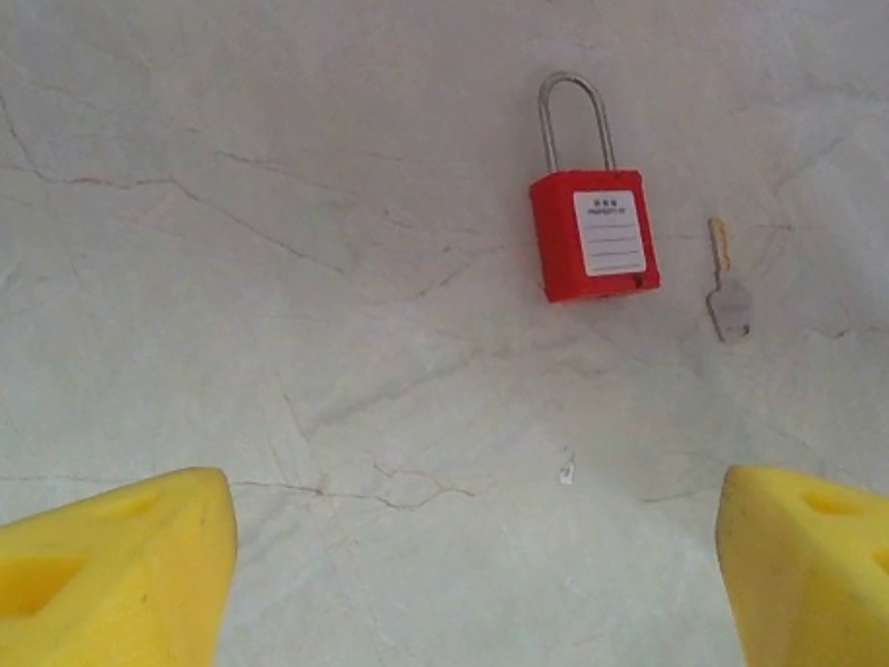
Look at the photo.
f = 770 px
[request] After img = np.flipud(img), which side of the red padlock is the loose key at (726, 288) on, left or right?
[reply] right
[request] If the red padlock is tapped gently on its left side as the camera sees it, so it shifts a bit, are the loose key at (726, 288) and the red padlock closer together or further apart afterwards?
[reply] closer together
